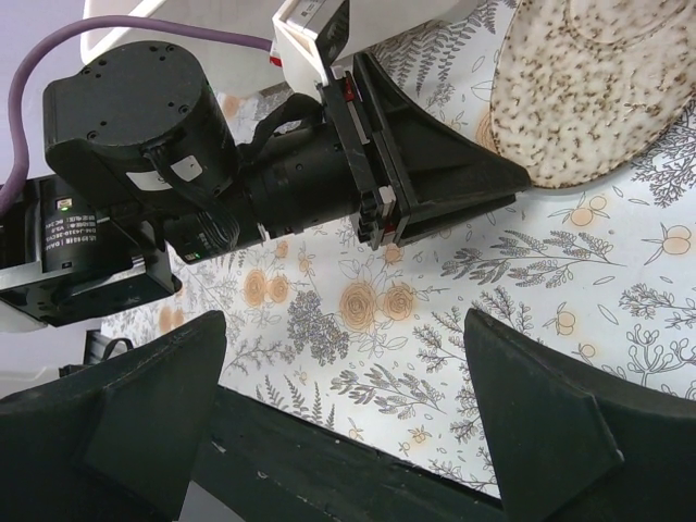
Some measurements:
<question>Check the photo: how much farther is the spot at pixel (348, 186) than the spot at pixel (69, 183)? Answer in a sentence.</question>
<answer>Seen from the camera, the spot at pixel (348, 186) lies further off than the spot at pixel (69, 183) by about 58 millimeters.</answer>
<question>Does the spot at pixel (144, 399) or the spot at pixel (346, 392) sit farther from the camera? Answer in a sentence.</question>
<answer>Between the spot at pixel (346, 392) and the spot at pixel (144, 399), the one that lies farther from the camera is the spot at pixel (346, 392).</answer>
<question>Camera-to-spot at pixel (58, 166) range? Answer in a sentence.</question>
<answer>Seen from the camera, the spot at pixel (58, 166) lies at a depth of 169 millimeters.</answer>
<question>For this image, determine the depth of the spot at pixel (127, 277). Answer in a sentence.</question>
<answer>The estimated depth of the spot at pixel (127, 277) from the camera is 220 millimeters.</answer>
